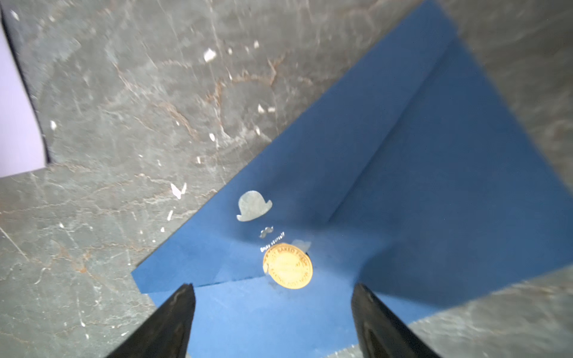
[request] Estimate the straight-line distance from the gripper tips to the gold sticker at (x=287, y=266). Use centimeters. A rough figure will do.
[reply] 2
